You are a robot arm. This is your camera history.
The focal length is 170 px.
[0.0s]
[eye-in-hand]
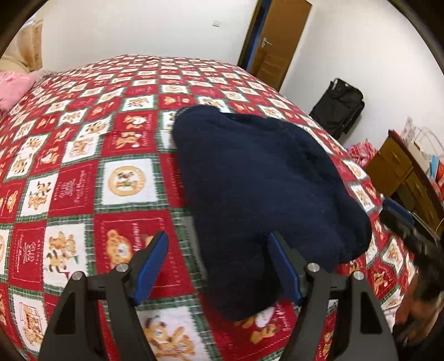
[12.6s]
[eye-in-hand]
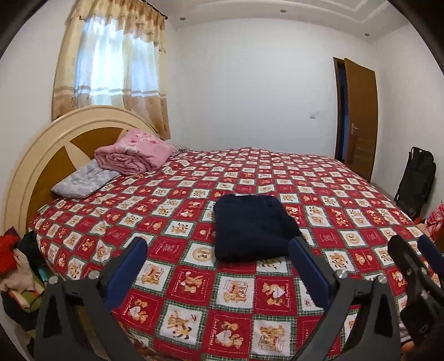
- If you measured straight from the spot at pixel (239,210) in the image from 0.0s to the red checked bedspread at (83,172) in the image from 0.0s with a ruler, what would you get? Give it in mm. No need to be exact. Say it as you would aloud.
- Two hundred twenty-seven millimetres.
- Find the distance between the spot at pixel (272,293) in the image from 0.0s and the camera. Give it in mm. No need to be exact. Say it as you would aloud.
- One hundred ten millimetres.
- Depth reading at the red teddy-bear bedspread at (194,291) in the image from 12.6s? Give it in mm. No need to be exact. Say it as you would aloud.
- Three hundred two millimetres.
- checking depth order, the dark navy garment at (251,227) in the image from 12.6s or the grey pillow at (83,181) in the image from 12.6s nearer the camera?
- The dark navy garment.
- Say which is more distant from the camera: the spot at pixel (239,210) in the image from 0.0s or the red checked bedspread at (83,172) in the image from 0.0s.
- The red checked bedspread at (83,172) in the image from 0.0s.
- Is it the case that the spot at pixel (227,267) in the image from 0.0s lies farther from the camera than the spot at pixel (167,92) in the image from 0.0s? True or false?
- False.
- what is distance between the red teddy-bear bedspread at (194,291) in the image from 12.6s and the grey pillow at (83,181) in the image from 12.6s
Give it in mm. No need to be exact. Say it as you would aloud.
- Nine hundred seventy-nine millimetres.
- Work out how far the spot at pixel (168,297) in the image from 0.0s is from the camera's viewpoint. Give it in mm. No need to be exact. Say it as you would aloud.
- One hundred thirty millimetres.
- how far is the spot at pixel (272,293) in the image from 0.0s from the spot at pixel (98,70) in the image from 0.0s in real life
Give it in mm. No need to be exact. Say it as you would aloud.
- One thousand sixty-seven millimetres.
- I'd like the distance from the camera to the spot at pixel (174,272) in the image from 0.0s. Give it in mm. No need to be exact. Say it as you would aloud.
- One hundred forty-seven millimetres.
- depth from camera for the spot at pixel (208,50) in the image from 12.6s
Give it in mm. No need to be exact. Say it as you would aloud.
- One thousand eight hundred ninety-three millimetres.
